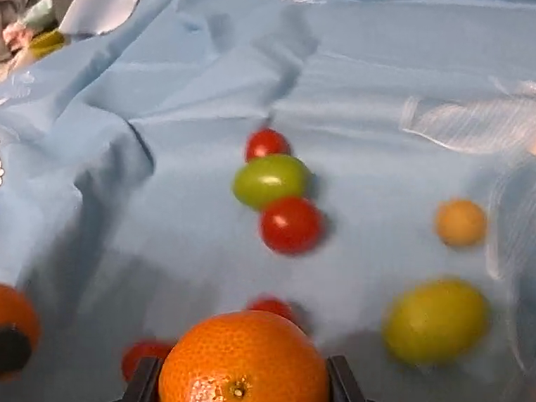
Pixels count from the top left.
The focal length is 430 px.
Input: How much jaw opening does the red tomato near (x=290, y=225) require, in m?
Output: 0.031 m
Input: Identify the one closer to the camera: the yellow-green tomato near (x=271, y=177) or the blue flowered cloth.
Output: the yellow-green tomato
